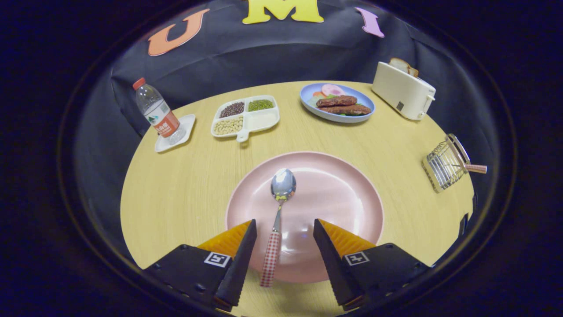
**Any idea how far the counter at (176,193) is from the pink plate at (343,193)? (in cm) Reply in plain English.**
The distance from the counter at (176,193) to the pink plate at (343,193) is 29.0 centimetres.

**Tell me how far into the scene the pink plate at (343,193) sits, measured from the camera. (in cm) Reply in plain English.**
The picture puts the pink plate at (343,193) at a depth of 19.3 centimetres.

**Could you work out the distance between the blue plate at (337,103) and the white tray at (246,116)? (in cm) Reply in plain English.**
A string stretched from the blue plate at (337,103) to the white tray at (246,116) would measure 21.3 centimetres.

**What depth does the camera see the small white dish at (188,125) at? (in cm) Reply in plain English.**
In camera coordinates, the small white dish at (188,125) has a depth of 30.2 centimetres.

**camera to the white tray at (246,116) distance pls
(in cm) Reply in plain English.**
Relative to the camera, the white tray at (246,116) sits at a depth of 29.6 centimetres.

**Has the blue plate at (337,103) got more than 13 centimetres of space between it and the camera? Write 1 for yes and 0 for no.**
1

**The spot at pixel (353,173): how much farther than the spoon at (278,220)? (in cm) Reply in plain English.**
In this image, the spot at pixel (353,173) is behind the spoon at (278,220) by roughly 2.7 centimetres.

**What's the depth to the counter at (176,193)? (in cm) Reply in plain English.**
In this image, the depth of the counter at (176,193) is roughly 19.8 centimetres.

